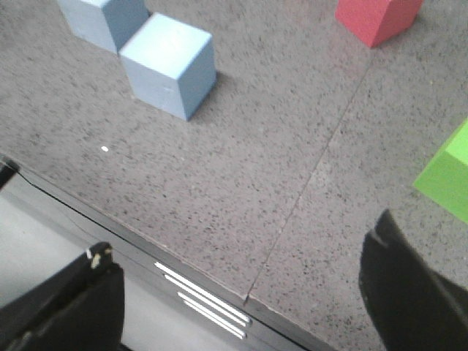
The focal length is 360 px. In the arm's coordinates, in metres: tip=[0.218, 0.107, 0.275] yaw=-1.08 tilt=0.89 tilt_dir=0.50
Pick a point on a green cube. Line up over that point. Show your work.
Green cube: at (442, 180)
Where the gripper would land: (243, 330)
Error right in the image ≈ 0.159 m
Error up in the image ≈ 0.103 m
Image right, in the arm's axes = (cos(yaw), sin(yaw)) = (cos(-1.08), sin(-1.08)) = (0.471, -0.882)
Image up, in the arm's axes = (-sin(yaw), cos(yaw)) = (0.882, 0.471)
Move = error right · image right + error up · image up = 0.159 · (0.471, -0.882) + 0.103 · (0.882, 0.471) = (0.166, -0.092) m
Goal = tip + move = (0.218, 0.107) + (0.166, -0.092) = (0.384, 0.015) m
Distance to move = √(0.166² + (-0.092)²) = 0.190 m
Lined up to begin with (within 0.02 m)? 0.190 ≥ 0.02, so no
